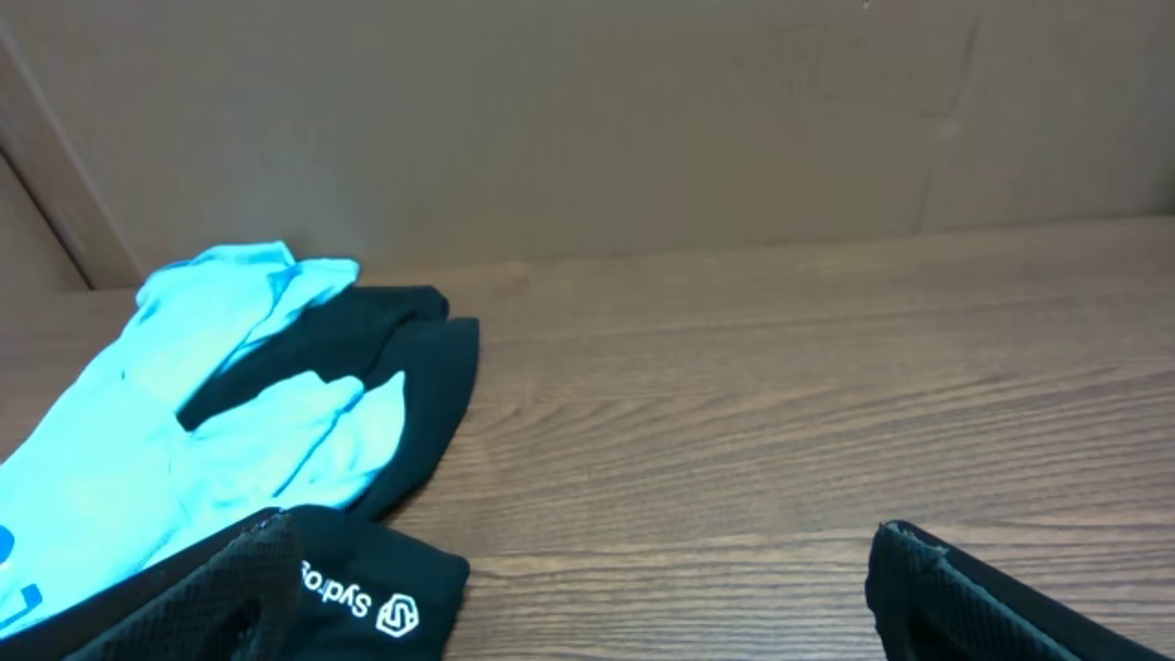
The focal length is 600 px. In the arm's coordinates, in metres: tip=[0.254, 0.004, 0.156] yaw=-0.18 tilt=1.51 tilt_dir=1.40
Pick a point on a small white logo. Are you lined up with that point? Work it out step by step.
Small white logo: at (397, 621)
Where the gripper would land, going straight down: below the picture
Offset right in the picture: about -0.090 m
Offset up in the picture: about 0.091 m
Picture right, in the arm's axes = (cos(yaw), sin(yaw)) = (cos(-0.18), sin(-0.18)) = (0.984, -0.179)
Picture up, in the arm's axes = (-sin(yaw), cos(yaw)) = (0.179, 0.984)
Move = offset right * picture right + offset up * picture up = -0.090 * (0.984, -0.179) + 0.091 * (0.179, 0.984) = (-0.072, 0.106) m
Target = tip + move = (0.254, 0.004) + (-0.072, 0.106) = (0.182, 0.110) m
Length of the move = sqrt((-0.072)^2 + 0.106^2) = 0.128 m
Lined up (within 0.02 m)? 0.128 >= 0.02, so no
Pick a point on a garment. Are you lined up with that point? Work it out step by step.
Garment: at (377, 333)
Where the gripper would land, going straight down: below the picture
Offset right in the picture: about -0.180 m
Offset up in the picture: about 0.346 m
Picture right, in the arm's axes = (cos(yaw), sin(yaw)) = (cos(-0.18), sin(-0.18)) = (0.984, -0.179)
Picture up, in the arm's axes = (-sin(yaw), cos(yaw)) = (0.179, 0.984)
Move = offset right * picture right + offset up * picture up = -0.180 * (0.984, -0.179) + 0.346 * (0.179, 0.984) = (-0.115, 0.373) m
Target = tip + move = (0.254, 0.004) + (-0.115, 0.373) = (0.139, 0.377) m
Length of the move = sqrt((-0.115)^2 + 0.373^2) = 0.390 m
Lined up (within 0.02 m)? 0.390 >= 0.02, so no
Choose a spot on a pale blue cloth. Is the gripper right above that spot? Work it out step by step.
Pale blue cloth: at (123, 485)
Where the gripper would land, going straight down: below the picture
Offset right in the picture: about -0.274 m
Offset up in the picture: about 0.181 m
Picture right, in the arm's axes = (cos(yaw), sin(yaw)) = (cos(-0.18), sin(-0.18)) = (0.984, -0.179)
Picture up, in the arm's axes = (-sin(yaw), cos(yaw)) = (0.179, 0.984)
Move = offset right * picture right + offset up * picture up = -0.274 * (0.984, -0.179) + 0.181 * (0.179, 0.984) = (-0.237, 0.227) m
Target = tip + move = (0.254, 0.004) + (-0.237, 0.227) = (0.017, 0.231) m
Length of the move = sqrt((-0.237)^2 + 0.227^2) = 0.328 m
Lined up (within 0.02 m)? 0.328 >= 0.02, so no
